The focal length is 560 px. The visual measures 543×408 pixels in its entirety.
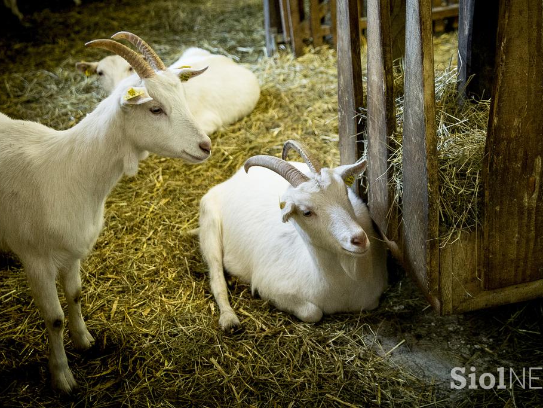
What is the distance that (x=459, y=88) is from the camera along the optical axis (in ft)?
12.6

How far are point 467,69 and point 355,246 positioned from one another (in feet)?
4.86

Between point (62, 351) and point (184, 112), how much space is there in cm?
166

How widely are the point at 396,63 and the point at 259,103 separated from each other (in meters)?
2.70

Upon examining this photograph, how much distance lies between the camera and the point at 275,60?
7855 mm

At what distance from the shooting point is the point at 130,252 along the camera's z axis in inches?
184

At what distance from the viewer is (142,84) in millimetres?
3353

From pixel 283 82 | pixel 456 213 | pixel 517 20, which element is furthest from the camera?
pixel 283 82

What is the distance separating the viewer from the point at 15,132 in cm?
355

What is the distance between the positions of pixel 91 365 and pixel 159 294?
2.50ft

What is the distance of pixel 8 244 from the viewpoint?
3391mm

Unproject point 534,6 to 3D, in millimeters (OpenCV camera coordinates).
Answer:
(1211, -907, 2565)

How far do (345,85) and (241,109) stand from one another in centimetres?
269

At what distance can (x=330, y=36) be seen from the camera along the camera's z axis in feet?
26.9

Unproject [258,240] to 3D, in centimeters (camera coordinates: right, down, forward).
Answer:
(-10, 28, 435)

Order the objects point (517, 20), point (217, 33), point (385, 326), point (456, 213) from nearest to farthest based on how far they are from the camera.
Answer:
point (517, 20), point (456, 213), point (385, 326), point (217, 33)

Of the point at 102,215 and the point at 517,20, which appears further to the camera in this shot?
the point at 102,215

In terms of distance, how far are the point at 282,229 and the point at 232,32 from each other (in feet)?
18.7

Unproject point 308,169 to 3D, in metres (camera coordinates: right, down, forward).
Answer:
(0.28, -0.26, 4.28)

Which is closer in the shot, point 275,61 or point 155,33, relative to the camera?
point 275,61

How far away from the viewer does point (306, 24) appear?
26.1 ft

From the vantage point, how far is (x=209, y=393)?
11.2 ft

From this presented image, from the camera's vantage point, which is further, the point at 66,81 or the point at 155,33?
the point at 155,33
